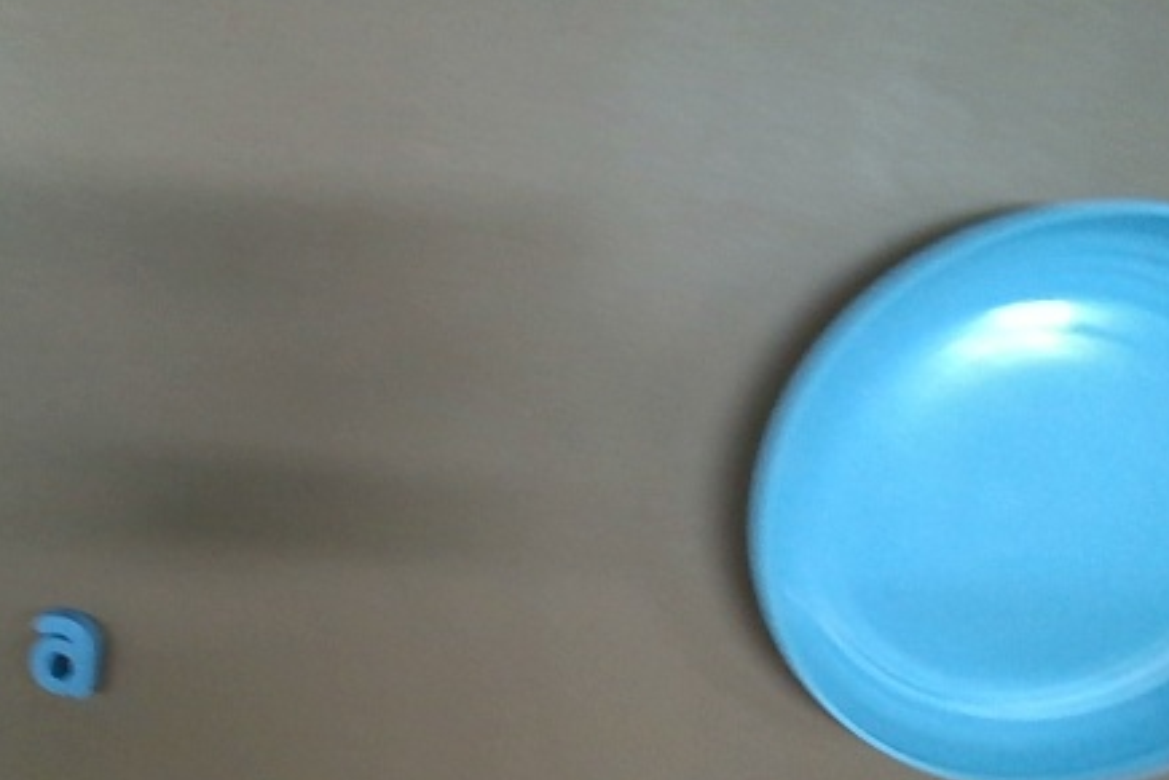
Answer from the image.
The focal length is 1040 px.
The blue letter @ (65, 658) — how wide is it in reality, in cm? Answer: That'd be about 2.9 cm.
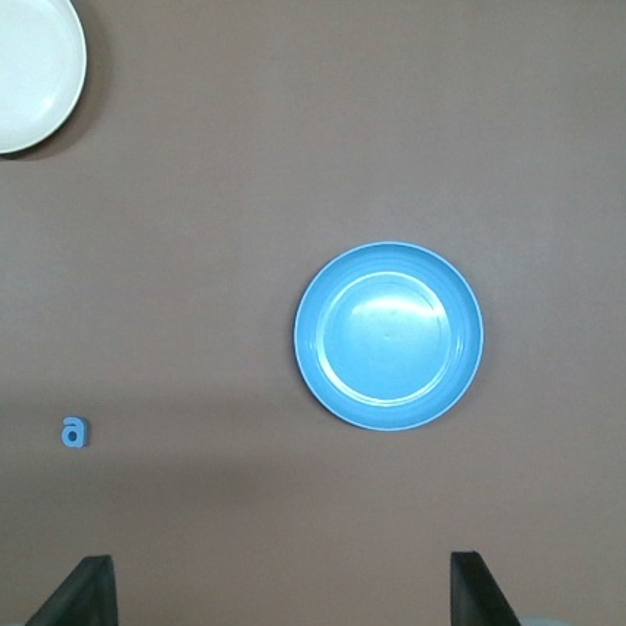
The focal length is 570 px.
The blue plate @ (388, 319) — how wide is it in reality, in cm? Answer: That'd be about 19.7 cm.
